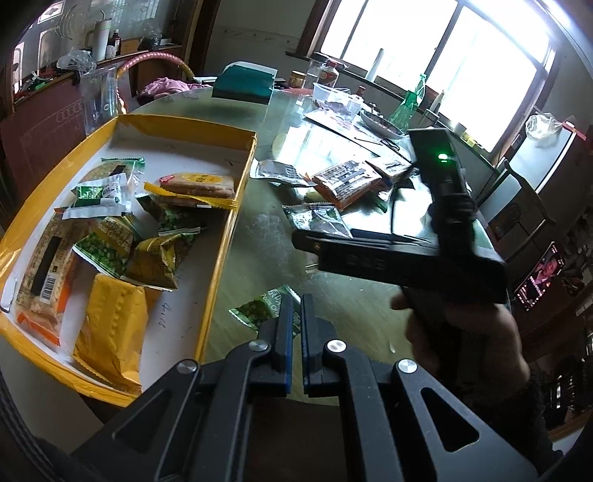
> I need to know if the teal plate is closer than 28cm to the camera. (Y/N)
The camera can't see the teal plate from here.
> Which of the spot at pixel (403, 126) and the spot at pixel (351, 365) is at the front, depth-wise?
the spot at pixel (351, 365)
